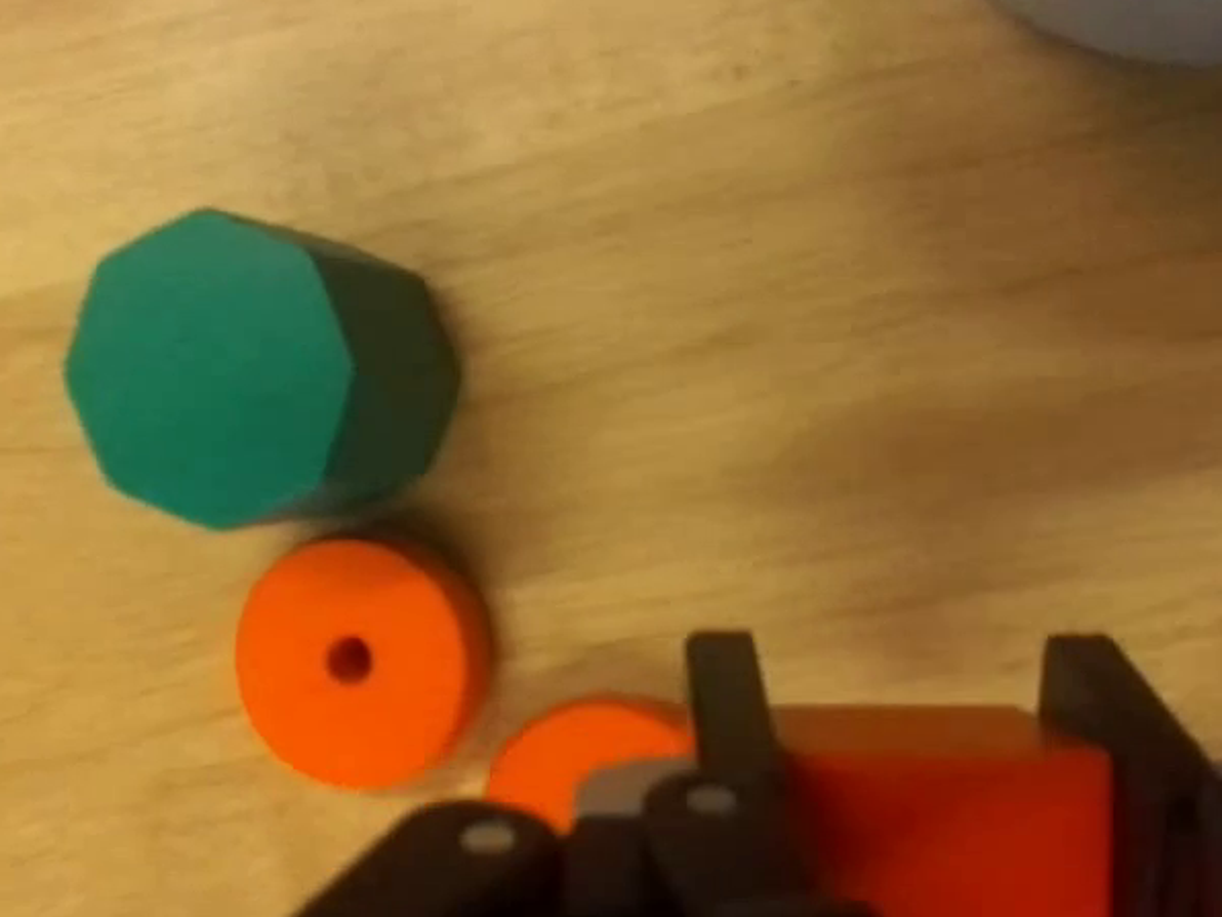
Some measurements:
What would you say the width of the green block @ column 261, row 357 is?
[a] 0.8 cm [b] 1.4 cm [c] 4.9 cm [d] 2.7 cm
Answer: c
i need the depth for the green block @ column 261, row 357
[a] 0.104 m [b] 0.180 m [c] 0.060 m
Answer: b
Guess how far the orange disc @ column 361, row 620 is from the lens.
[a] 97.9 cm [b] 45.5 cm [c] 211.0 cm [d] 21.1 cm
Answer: d
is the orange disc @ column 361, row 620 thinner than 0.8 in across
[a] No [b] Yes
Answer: a
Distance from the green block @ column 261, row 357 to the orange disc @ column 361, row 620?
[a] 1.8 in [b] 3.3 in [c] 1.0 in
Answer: a
